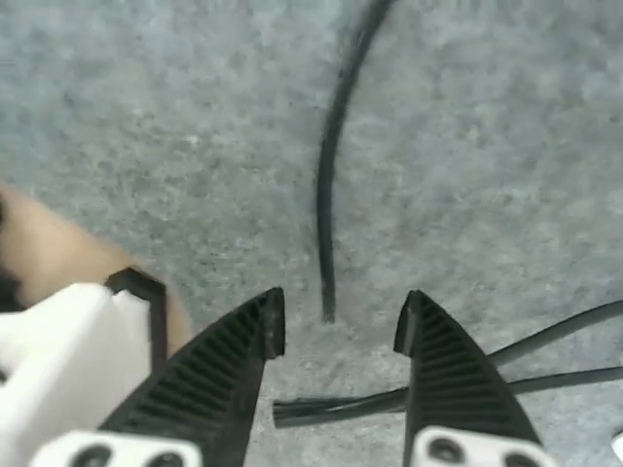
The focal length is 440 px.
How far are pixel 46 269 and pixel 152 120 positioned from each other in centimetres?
6.1

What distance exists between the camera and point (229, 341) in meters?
0.102

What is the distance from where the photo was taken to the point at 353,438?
175 mm

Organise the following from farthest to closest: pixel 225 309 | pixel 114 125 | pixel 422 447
pixel 225 309, pixel 114 125, pixel 422 447

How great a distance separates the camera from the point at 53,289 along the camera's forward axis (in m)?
0.140

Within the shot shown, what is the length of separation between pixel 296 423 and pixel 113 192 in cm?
10.7

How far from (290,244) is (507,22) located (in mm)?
85

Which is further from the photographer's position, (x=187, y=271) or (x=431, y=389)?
(x=187, y=271)

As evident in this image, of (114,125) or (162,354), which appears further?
(162,354)

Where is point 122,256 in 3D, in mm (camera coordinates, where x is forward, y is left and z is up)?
(135, 61, -7)

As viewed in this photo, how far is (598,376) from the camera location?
0.551 ft

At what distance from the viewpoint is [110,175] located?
0.124m

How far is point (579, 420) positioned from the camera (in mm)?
181

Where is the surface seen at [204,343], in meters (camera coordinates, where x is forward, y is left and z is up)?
(0.100, 0.026, -0.025)

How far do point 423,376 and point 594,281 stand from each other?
0.092 metres

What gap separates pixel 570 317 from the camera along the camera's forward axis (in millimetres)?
157

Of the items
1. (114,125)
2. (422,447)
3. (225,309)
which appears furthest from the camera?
(225,309)

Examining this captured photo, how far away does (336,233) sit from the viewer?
13.6cm

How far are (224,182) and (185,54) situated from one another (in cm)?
3.5

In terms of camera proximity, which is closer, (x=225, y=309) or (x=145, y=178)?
(x=145, y=178)

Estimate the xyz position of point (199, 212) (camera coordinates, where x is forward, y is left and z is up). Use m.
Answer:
(0.130, 0.036, 0.006)

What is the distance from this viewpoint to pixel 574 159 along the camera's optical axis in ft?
0.430

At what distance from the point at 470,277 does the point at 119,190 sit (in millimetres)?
113
